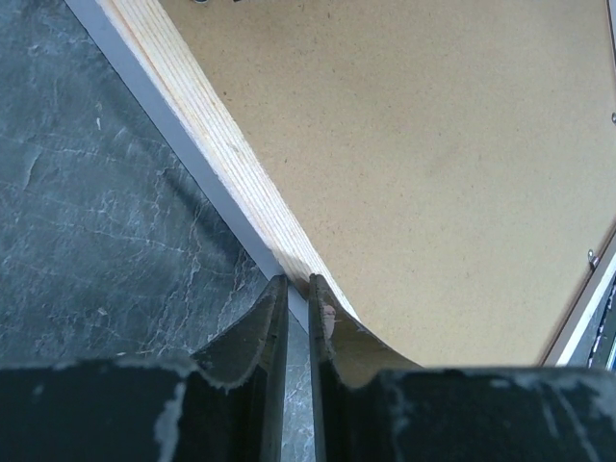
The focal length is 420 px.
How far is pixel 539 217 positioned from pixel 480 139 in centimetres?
8.7

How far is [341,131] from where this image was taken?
16.6cm

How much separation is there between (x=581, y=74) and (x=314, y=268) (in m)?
0.268

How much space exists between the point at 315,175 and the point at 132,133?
0.219ft

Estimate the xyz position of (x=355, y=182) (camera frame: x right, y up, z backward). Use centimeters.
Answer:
(2.0, 2.0, -17.4)

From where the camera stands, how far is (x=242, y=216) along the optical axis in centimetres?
13.7

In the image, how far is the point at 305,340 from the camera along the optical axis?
177 mm

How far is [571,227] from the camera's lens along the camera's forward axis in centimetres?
30.8

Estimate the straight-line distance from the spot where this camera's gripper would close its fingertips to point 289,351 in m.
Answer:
0.039

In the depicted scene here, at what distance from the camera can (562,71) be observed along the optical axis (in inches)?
10.91

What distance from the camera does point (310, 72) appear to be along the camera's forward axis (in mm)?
154

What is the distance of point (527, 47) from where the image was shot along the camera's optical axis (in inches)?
9.72

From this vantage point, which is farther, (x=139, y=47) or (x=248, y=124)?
(x=248, y=124)

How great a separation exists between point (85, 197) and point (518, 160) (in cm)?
23.5

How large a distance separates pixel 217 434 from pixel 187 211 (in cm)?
11.2

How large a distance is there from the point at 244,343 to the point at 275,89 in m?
0.095

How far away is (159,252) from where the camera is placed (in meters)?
0.137

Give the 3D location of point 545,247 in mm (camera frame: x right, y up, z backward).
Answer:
(162, -12, -285)

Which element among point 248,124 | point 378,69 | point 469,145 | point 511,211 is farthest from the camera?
point 511,211

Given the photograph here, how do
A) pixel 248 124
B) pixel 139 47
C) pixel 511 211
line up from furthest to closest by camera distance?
pixel 511 211 > pixel 248 124 > pixel 139 47

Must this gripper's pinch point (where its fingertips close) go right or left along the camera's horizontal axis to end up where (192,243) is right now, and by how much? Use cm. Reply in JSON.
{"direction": "left", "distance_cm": 3.6}

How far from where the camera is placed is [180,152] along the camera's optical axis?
13.2 centimetres

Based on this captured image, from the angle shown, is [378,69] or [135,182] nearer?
[135,182]

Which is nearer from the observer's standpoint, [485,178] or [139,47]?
[139,47]

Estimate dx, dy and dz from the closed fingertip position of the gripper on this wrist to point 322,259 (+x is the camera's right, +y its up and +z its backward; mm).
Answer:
(10, 8, -19)

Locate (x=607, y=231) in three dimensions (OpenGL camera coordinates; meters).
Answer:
(0.253, 0.000, -0.353)

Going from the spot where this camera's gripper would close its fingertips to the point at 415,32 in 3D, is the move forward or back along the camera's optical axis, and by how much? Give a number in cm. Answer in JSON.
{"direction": "forward", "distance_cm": 3.7}
